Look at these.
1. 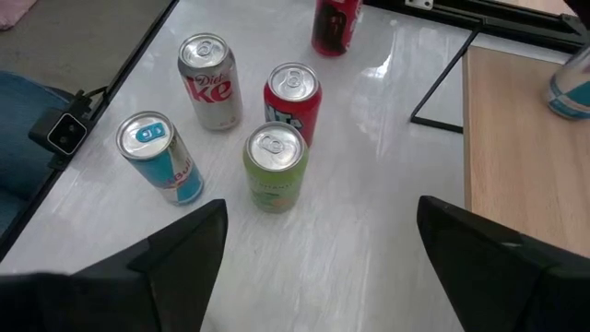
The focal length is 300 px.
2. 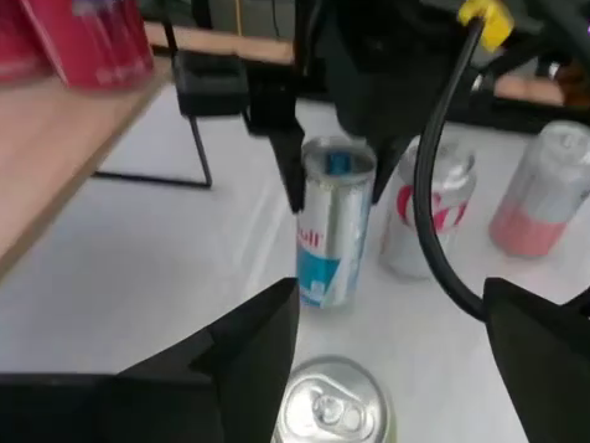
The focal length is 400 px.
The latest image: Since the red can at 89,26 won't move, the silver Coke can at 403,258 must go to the left in the image to meet it.
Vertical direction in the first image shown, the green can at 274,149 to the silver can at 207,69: up.
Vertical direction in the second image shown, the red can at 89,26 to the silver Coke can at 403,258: down.
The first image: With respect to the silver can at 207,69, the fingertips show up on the right side of the frame.
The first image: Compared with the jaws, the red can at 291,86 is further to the left in the image.
